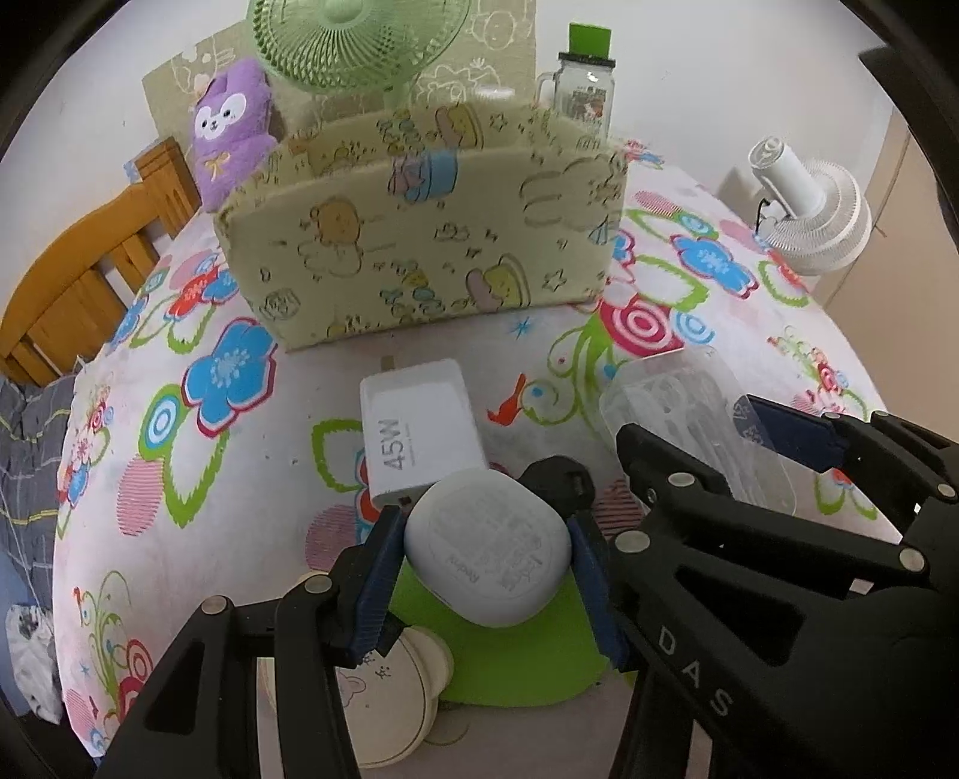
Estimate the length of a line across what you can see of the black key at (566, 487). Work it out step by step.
Physical span ≈ 3.1 cm
Edges: (536, 461), (590, 508)
Span in pixels = √((590 − 536)² + (508 − 461)²) = 72 px
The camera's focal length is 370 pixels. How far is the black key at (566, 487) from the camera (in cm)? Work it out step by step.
Distance from the camera = focal length × physical span ÷ span in pixels = 370 × 3.1 ÷ 72 = 15.9 cm
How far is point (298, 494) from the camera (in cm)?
15.5
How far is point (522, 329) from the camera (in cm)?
20.2
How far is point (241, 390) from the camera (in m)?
0.187
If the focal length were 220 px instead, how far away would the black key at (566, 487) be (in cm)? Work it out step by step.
Distance from the camera = focal length × physical span ÷ span in pixels = 220 × 3.1 ÷ 72 = 9.5 cm
